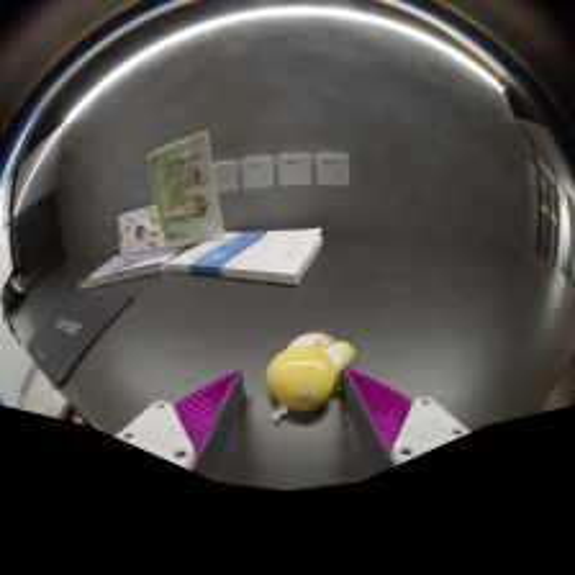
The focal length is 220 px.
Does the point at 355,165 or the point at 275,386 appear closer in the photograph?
the point at 275,386

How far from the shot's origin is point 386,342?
23.6 centimetres

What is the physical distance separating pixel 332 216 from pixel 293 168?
6.84 inches

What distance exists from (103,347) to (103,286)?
0.29 metres

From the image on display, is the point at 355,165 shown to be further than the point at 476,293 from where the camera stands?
Yes

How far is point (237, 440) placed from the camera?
0.14 meters

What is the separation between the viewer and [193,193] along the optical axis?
532 mm

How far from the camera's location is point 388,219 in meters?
0.58

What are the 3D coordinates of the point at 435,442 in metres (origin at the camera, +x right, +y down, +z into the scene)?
(0.055, 0.059, 0.053)

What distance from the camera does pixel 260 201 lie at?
60.1 cm

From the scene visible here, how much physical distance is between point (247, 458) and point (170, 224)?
63.2 cm

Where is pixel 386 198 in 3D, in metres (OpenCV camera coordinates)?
(0.278, -0.249, 0.559)

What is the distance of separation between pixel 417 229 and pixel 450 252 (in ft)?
0.43

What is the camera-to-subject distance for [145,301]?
0.35m

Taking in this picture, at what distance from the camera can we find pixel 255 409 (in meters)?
0.17

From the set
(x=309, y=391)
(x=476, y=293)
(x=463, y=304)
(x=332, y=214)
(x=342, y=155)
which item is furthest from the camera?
(x=332, y=214)

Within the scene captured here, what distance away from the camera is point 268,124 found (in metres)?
0.50

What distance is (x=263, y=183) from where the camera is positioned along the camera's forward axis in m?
0.58

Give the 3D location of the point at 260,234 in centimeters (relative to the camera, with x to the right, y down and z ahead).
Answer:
(-7.0, -13.4, 56.5)

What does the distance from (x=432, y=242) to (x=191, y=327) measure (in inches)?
26.31

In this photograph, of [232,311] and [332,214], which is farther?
[332,214]

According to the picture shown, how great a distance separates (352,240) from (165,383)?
1.811ft

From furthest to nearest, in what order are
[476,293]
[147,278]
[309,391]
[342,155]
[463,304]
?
[342,155] → [147,278] → [476,293] → [463,304] → [309,391]
